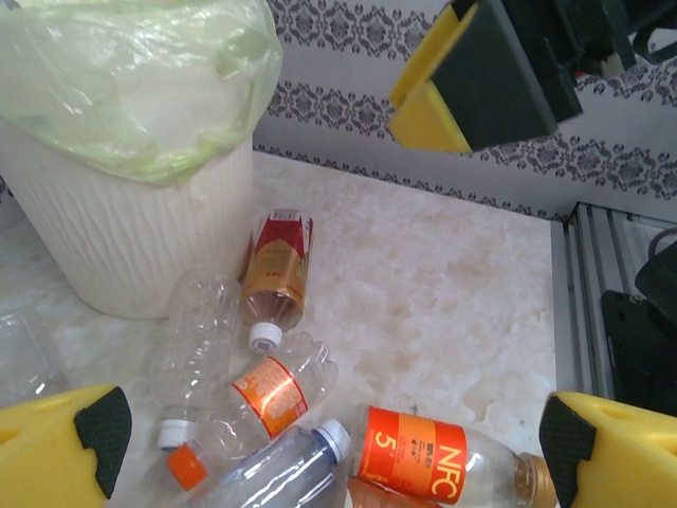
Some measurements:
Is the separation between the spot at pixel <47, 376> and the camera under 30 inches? Yes.
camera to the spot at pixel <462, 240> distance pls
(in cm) 58.7 centimeters.
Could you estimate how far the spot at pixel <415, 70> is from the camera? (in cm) 25.1 centimeters.
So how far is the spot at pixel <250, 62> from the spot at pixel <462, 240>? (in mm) 382 millimeters.
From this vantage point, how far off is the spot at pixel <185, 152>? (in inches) 13.3 inches.
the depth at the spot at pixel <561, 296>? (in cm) 52.1 centimeters.
